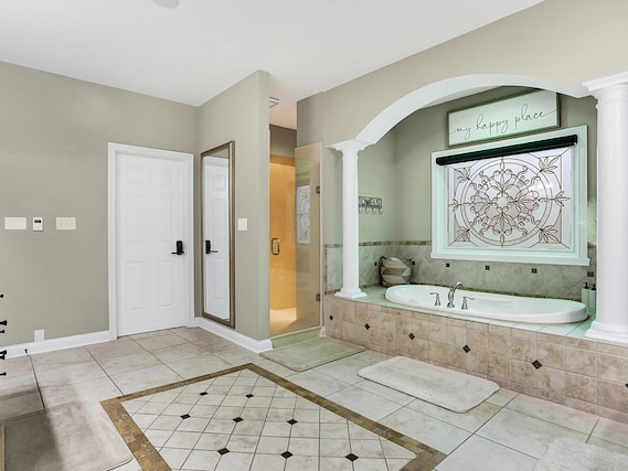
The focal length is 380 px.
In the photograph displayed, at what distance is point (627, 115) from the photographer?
2.38 m

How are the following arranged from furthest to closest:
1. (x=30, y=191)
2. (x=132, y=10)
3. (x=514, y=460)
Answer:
(x=30, y=191) > (x=132, y=10) > (x=514, y=460)

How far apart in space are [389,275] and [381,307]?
3.33 feet

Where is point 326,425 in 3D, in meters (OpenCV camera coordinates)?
(0.07, 1.14, 2.27)

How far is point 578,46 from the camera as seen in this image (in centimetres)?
249

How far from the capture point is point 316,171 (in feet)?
14.0

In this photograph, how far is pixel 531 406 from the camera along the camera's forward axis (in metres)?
2.54

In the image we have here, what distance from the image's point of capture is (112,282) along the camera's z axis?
3.98 meters

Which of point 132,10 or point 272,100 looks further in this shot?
point 272,100

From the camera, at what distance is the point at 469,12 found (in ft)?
8.93

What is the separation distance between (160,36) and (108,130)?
1.42m

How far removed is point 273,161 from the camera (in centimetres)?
426

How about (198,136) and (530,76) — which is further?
(198,136)

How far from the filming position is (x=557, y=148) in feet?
12.1

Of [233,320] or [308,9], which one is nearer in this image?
[308,9]

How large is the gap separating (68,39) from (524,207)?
174 inches

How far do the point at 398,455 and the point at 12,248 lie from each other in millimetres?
3644

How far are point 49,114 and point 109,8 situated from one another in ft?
5.15

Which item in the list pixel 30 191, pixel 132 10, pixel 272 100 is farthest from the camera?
pixel 272 100

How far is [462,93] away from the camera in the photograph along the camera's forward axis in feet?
13.9

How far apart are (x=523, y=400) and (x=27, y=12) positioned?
4.38m

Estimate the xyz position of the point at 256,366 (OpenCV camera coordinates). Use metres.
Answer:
(-0.50, 1.13, 3.25)

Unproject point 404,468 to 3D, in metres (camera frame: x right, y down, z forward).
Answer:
(0.44, 1.14, 1.88)
